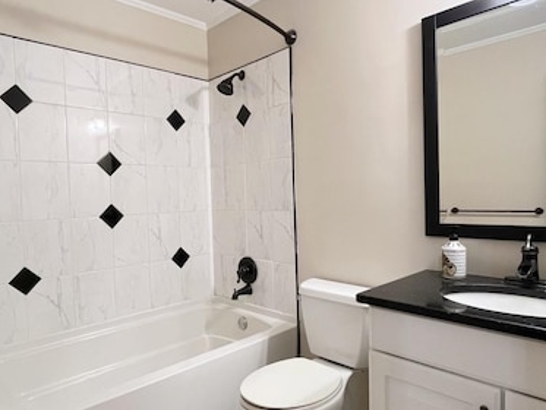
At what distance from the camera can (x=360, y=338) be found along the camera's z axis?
1.57m

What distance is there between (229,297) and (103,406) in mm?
1181

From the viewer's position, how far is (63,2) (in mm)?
1926

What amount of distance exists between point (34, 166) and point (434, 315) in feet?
6.23

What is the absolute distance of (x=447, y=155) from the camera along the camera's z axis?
151 cm

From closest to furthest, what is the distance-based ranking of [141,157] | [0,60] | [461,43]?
[461,43], [0,60], [141,157]

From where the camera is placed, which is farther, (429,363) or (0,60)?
(0,60)

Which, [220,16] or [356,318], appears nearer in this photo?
[356,318]

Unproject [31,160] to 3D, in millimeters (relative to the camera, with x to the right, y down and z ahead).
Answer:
(-1225, -224, 1824)

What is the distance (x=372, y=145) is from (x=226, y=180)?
105 centimetres

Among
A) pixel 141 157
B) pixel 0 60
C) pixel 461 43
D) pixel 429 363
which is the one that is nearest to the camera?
pixel 429 363

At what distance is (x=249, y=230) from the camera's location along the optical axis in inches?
90.8

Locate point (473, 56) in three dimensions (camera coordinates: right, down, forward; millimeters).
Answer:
(741, -553, 1441)

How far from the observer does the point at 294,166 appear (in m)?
2.04

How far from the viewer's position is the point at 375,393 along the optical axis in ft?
4.01

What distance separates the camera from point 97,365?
199 cm

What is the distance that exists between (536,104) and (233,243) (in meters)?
1.70

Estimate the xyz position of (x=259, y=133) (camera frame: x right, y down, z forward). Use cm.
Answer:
(-9, -42, 221)

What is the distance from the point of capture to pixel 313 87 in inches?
76.0

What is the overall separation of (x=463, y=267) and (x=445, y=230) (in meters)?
0.18

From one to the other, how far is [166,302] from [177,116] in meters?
1.19

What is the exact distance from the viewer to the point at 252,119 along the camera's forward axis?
2.25 metres

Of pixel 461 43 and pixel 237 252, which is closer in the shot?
pixel 461 43
